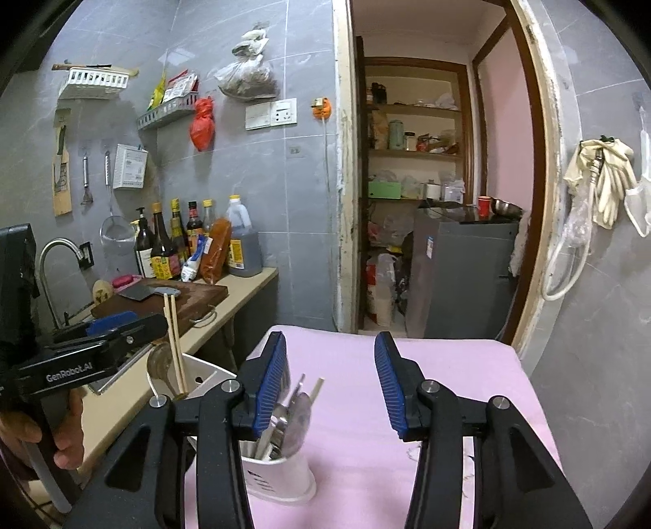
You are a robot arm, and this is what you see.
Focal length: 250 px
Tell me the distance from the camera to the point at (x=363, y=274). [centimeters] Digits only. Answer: 158.1
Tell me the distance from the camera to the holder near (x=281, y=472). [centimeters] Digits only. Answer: 14.0
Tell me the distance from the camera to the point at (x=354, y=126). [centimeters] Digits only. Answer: 64.2
